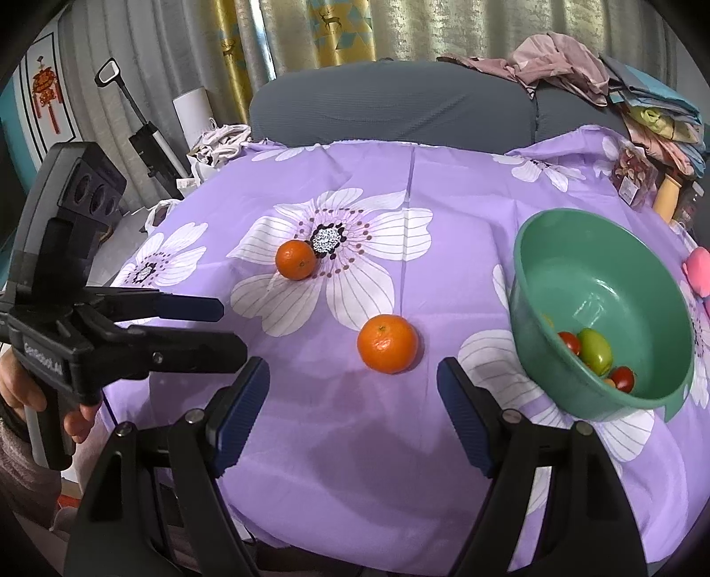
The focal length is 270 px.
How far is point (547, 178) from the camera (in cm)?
36.4
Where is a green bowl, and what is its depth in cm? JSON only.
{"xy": [582, 271], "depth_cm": 22.4}
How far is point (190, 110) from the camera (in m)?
0.844
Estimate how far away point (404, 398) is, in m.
0.188
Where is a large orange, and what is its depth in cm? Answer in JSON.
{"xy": [388, 343], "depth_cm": 18.8}
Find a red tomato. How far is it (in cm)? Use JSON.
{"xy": [570, 339], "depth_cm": 17.1}
